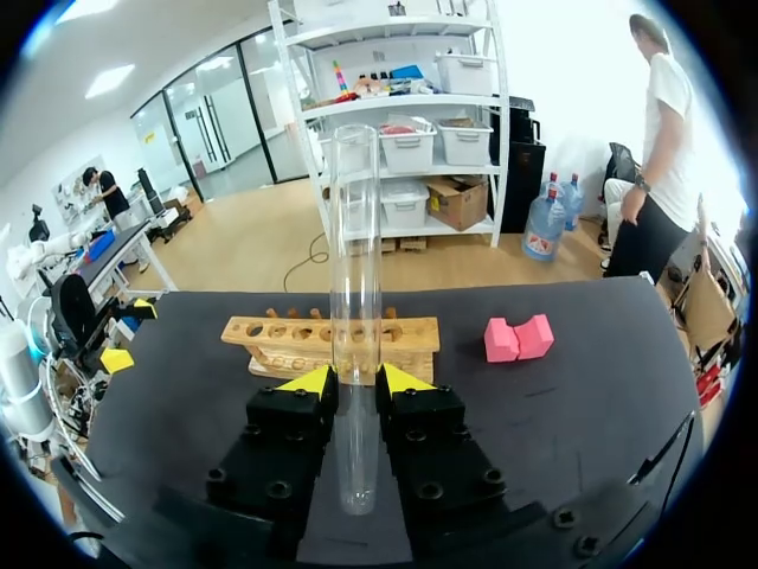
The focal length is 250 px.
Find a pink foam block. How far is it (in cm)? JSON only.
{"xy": [535, 334], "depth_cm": 24.7}
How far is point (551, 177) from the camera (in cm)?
136.5
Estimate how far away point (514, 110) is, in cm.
118.8
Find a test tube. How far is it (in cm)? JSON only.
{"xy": [353, 190], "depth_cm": 11.2}
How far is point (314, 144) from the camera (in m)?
1.230
